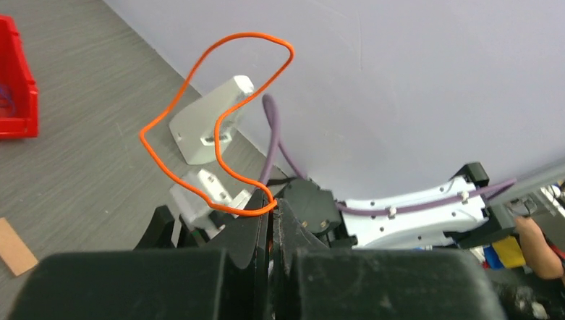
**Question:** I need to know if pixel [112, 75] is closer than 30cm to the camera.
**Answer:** no

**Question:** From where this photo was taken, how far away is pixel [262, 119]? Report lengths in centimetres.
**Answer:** Approximately 79.4cm.

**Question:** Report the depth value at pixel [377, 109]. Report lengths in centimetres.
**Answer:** About 70.1cm.

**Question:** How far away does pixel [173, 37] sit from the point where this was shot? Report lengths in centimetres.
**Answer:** 75.1cm.

